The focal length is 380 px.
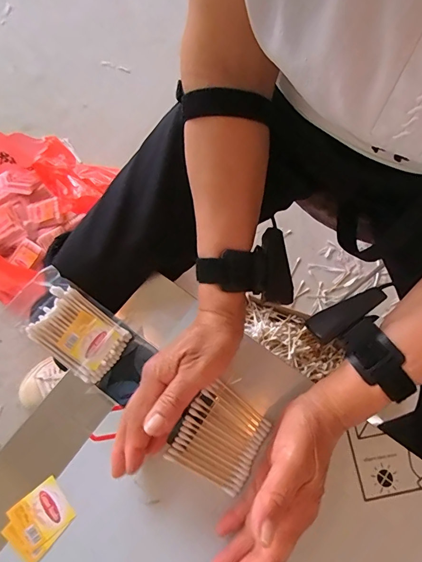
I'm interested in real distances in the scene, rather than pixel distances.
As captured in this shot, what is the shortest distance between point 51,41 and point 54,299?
3.517 feet

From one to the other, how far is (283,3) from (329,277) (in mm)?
729

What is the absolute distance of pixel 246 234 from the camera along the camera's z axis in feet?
1.049

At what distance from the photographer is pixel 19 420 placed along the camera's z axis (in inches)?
31.17

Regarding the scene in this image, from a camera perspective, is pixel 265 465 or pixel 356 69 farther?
pixel 265 465

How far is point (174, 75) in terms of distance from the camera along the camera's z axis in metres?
1.047

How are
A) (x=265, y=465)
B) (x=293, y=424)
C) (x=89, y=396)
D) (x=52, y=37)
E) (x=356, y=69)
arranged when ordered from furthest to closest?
(x=52, y=37) > (x=89, y=396) > (x=265, y=465) > (x=293, y=424) > (x=356, y=69)

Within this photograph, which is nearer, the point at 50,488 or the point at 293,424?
the point at 293,424

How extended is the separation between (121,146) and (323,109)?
883 mm

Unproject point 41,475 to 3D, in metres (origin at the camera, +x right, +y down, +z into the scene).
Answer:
(-0.147, 0.169, 0.340)

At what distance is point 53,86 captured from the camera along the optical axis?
3.448 feet

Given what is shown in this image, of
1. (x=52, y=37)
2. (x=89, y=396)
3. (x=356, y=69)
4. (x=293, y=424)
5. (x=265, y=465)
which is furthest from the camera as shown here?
(x=52, y=37)

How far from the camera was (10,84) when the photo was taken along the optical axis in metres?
1.025

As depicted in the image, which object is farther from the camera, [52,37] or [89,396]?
[52,37]

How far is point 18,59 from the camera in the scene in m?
1.060

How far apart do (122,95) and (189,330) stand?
936mm

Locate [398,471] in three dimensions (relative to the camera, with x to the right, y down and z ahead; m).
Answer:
(0.170, 0.172, 0.341)

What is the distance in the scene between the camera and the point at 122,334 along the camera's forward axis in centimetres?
37.0

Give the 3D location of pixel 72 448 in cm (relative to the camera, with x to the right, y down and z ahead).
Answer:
(-12.4, 15.1, 34.9)

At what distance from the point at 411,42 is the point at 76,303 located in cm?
32.9

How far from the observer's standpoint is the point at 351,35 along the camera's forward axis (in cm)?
19.0

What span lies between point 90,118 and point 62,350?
0.844 m

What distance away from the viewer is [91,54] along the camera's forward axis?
107.8cm
